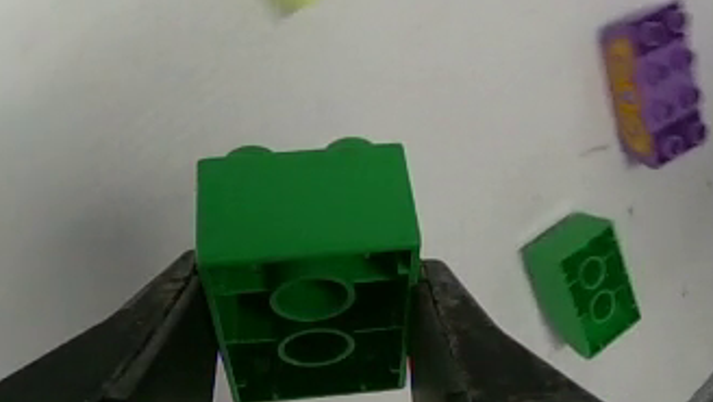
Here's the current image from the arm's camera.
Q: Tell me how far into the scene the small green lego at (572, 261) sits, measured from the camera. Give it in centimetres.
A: Roughly 33.4 cm.
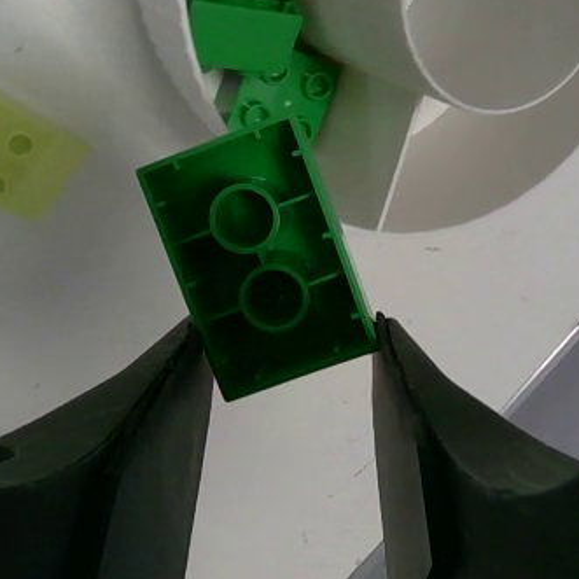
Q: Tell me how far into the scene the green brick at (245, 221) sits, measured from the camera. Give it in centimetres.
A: Roughly 12.7 cm.
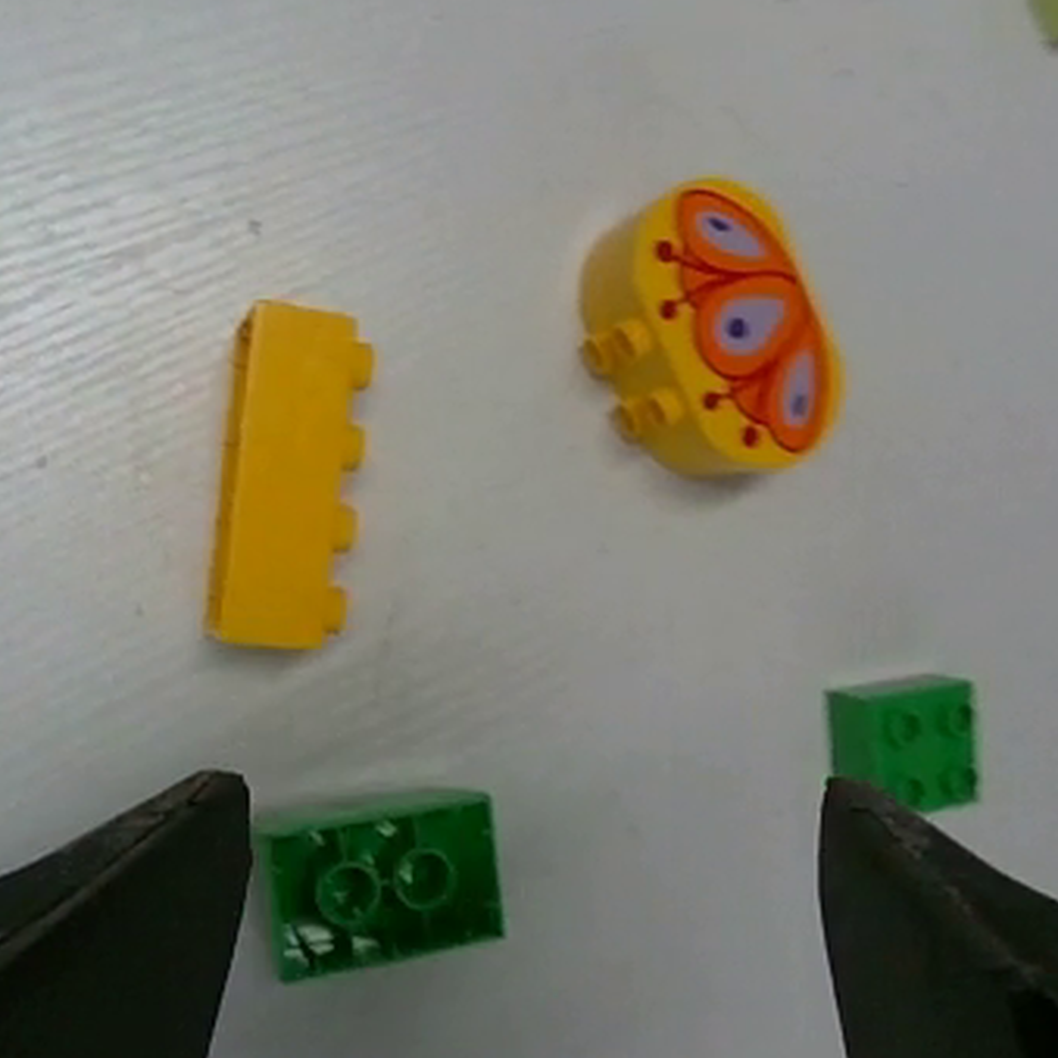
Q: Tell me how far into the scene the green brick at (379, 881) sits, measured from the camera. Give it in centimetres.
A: Roughly 25.2 cm.
